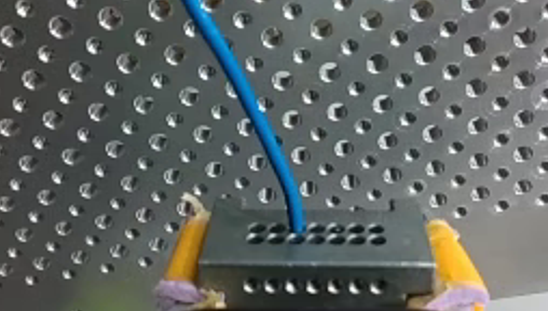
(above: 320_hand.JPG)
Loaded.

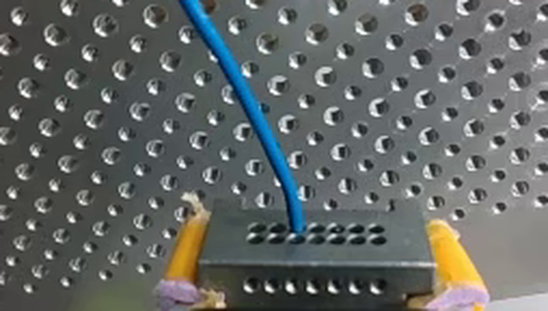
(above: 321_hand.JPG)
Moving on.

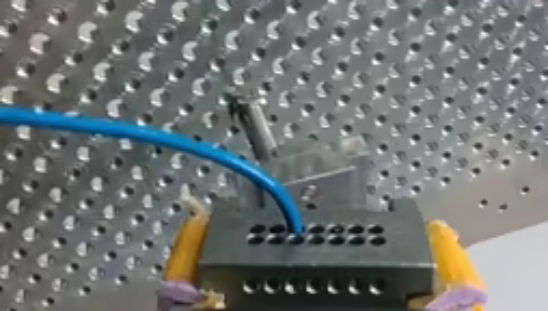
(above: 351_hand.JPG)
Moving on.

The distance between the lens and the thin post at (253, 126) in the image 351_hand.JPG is 30.8 centimeters.
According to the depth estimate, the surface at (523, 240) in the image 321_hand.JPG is 32.7 centimeters from the camera.
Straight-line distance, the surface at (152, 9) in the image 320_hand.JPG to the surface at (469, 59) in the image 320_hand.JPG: 13.0 centimeters.
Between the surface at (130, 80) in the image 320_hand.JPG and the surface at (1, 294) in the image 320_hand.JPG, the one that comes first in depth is the surface at (130, 80) in the image 320_hand.JPG.
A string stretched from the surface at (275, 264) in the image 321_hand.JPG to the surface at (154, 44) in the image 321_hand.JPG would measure 17.1 centimeters.
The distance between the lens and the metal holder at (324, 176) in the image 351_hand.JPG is 20.9 centimeters.
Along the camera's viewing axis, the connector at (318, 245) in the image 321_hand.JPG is 11.5 centimeters out.
